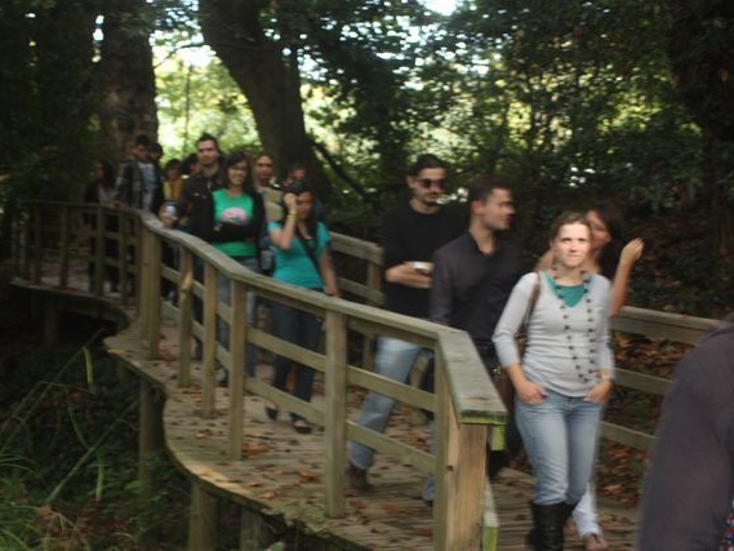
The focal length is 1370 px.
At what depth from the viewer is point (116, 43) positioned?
60.3 ft

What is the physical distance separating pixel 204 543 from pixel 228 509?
2.35 m

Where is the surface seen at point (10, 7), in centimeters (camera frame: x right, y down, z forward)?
(-399, -301, 1536)

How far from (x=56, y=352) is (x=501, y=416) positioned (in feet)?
46.1

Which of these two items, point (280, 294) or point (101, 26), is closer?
point (280, 294)

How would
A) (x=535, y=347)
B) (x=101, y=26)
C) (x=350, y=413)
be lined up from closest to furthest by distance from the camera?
(x=535, y=347)
(x=350, y=413)
(x=101, y=26)

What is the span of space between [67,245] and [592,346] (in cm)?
1284

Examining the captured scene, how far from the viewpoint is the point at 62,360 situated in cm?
1744

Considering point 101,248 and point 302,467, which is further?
point 101,248

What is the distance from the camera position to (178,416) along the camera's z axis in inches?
364

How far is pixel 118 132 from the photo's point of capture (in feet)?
67.2

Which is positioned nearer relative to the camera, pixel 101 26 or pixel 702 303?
pixel 702 303

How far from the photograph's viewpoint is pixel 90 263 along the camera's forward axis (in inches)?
696

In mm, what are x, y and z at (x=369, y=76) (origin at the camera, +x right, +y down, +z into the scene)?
(26, -2035, 14063)

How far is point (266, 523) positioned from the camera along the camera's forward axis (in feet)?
23.7

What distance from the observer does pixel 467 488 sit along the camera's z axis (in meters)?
4.81

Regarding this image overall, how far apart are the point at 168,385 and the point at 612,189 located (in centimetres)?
399

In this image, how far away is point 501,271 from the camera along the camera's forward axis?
657cm

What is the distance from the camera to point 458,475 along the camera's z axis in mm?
4815

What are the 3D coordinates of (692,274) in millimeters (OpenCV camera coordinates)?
(3052, -12, 12915)

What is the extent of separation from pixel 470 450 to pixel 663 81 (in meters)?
7.76

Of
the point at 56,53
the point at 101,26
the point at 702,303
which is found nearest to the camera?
the point at 702,303

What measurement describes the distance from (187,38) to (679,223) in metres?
6.18
